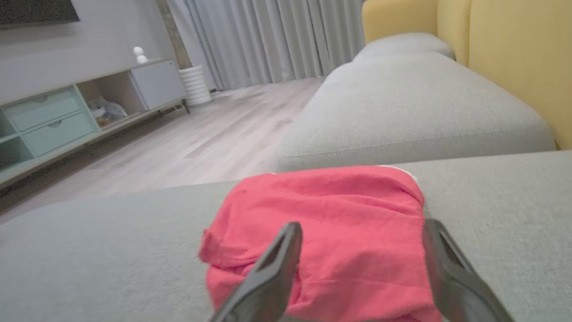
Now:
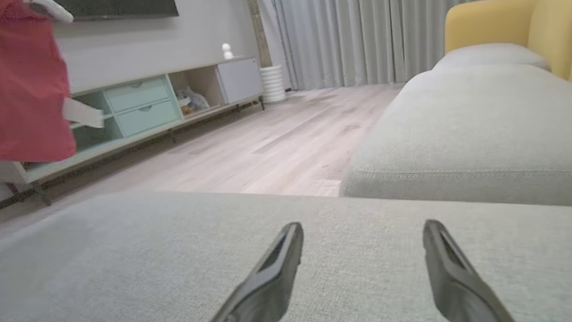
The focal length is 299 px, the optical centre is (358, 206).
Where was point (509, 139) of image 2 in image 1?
[405, 116]
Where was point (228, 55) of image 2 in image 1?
[142, 59]
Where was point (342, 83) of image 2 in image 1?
[269, 79]
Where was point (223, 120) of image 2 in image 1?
[146, 128]
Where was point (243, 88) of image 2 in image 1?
[163, 93]
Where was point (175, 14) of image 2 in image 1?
[75, 19]
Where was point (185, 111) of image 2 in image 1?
[100, 122]
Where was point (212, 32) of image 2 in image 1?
[120, 36]
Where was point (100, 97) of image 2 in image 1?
[1, 116]
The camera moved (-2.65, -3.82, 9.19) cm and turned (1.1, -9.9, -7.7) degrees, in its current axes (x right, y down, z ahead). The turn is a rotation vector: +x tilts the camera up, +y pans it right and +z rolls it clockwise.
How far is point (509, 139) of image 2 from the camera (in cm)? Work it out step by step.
In image 1: (405, 116)
Lens distortion: small
Corrected for the turn = (405, 116) rotated by (-1.1, 9.9, 7.7) degrees = (471, 129)
Disparity in x = 471 - 509 = -38 px
Pixels from centre = 471 - 358 = 113 px
Depth = (focal length * move right - pixels from centre * move ahead) / disparity = (299 * (-2.65) - 113 * 9.19) / (-38) = (-792.35 - 1038.47) / (-38) = -1830.82 / (-38) = 48.2 cm
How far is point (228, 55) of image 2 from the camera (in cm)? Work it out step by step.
In image 1: (142, 59)
Lens distortion: too large to triangulate
Depth ~ 273.1 cm
